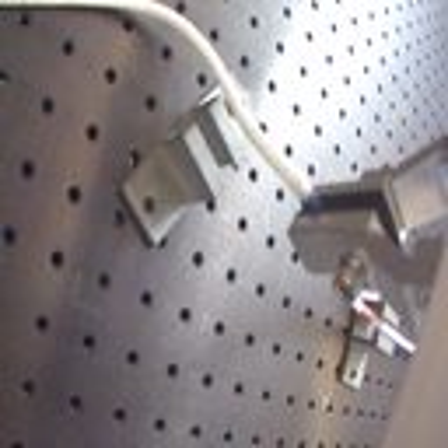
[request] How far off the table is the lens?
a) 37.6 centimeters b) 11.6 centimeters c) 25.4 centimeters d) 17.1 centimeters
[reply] d) 17.1 centimeters
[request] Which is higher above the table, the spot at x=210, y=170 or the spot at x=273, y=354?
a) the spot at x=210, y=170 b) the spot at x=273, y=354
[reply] a) the spot at x=210, y=170
